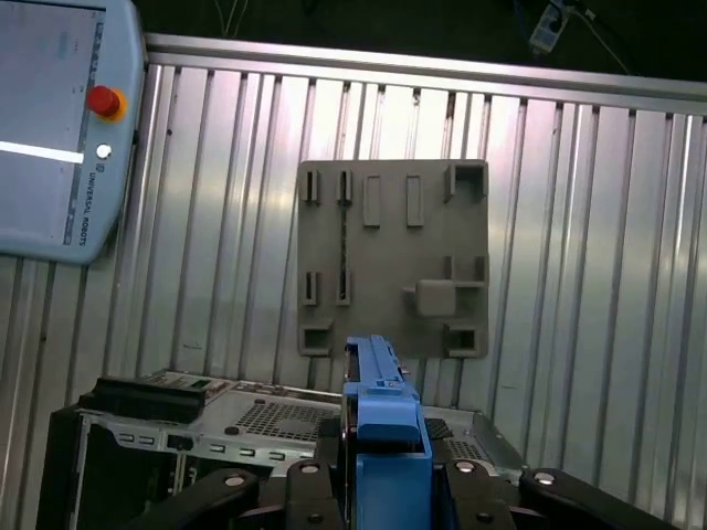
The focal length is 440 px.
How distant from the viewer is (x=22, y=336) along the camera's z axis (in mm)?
510

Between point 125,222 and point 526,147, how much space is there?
1.527 ft

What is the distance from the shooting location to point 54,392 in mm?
505

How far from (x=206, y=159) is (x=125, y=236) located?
0.130 meters

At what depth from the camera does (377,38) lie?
134.1cm

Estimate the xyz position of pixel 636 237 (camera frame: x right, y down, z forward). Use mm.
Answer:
(314, -35, 477)

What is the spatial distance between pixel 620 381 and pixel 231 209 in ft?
1.543

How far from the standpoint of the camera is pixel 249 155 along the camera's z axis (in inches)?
19.78

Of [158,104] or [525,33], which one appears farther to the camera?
[525,33]

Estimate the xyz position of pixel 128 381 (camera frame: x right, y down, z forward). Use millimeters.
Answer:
(-185, 93, 362)

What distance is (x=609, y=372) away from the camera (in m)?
0.473

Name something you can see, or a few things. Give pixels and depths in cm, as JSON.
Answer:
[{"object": "teach pendant", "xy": [54, 134], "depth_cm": 48.0}, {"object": "fixture plate", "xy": [392, 258], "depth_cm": 47.9}]

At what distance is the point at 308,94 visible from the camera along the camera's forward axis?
0.505 meters

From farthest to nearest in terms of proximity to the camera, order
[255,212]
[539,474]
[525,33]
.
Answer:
[525,33] → [255,212] → [539,474]

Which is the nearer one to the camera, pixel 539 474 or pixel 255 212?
pixel 539 474

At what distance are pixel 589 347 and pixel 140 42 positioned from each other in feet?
1.947

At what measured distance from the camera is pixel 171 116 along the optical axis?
51.1cm

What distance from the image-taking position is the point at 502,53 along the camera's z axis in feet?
4.285
